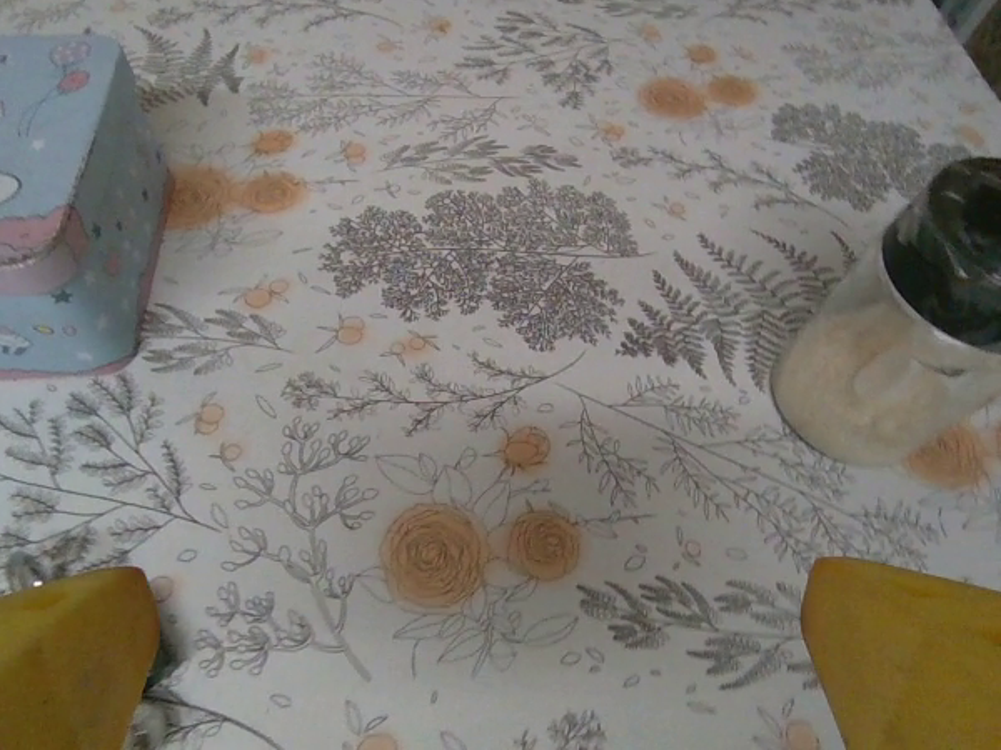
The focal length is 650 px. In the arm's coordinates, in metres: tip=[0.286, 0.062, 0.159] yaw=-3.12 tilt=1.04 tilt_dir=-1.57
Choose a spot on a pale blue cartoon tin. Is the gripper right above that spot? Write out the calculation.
Pale blue cartoon tin: pixel (25, 200)
Where the gripper would land: (463, 709)
Offset right in the picture ~ -0.154 m
Offset up in the picture ~ 0.149 m
Picture right, in the arm's axes = (cos(yaw), sin(yaw)) = (cos(-3.12), sin(-3.12)) = (-1.000, -0.022)
Picture up, in the arm's axes = (-sin(yaw), cos(yaw)) = (0.022, -1.000)
Move = offset right * picture right + offset up * picture up = -0.154 * (-1.000, -0.022) + 0.149 * (0.022, -1.000) = (0.157, -0.146) m
New position = tip + move = (0.286, 0.062) + (0.157, -0.146) = (0.443, -0.084) m
Length of the move = sqrt(0.157**2 + (-0.146)**2) = 0.214 m
Lined up (within 0.02 m)? 0.214 >= 0.02, so no
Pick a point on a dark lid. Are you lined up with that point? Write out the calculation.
Dark lid: pixel (941, 274)
Where the gripper would land: (463, 709)
Offset right in the picture ~ 0.139 m
Offset up in the picture ~ 0.101 m
Picture right, in the arm's axes = (cos(yaw), sin(yaw)) = (cos(-3.12), sin(-3.12)) = (-1.000, -0.022)
Picture up, in the arm's axes = (-sin(yaw), cos(yaw)) = (0.022, -1.000)
Move = offset right * picture right + offset up * picture up = 0.139 * (-1.000, -0.022) + 0.101 * (0.022, -1.000) = (-0.137, -0.104) m
New position = tip + move = (0.286, 0.062) + (-0.137, -0.104) = (0.149, -0.042) m
Length of the move = sqrt((-0.137)**2 + (-0.104)**2) = 0.172 m
Lined up (within 0.02 m)? 0.172 >= 0.02, so no
